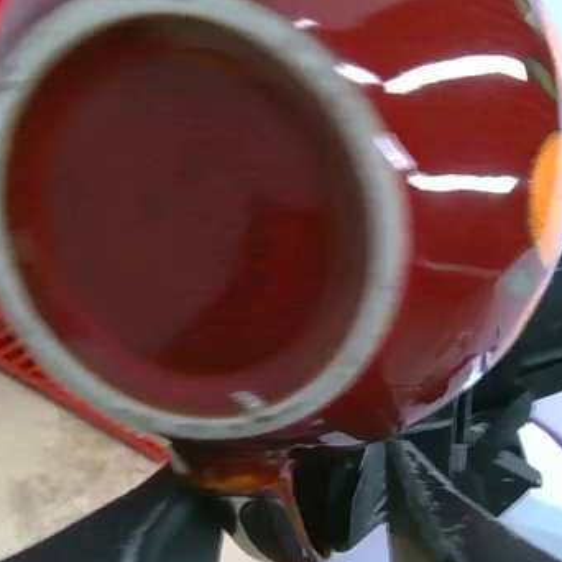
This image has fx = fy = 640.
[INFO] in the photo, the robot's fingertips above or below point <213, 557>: above
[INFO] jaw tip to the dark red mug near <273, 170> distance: 8.6cm
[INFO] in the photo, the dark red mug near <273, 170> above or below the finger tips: above
